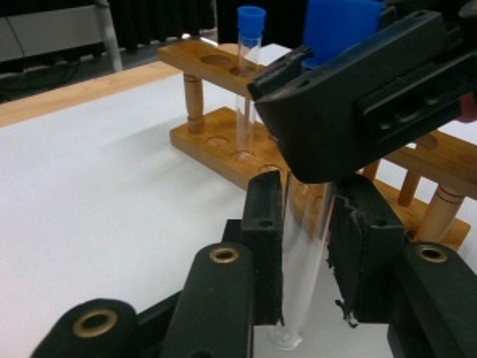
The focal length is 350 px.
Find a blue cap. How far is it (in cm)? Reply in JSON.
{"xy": [344, 16], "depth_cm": 7.6}
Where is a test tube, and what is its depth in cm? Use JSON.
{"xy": [252, 15], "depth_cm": 20.4}
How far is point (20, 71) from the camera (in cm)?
180.0
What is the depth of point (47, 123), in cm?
33.2
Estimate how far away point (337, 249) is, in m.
0.088
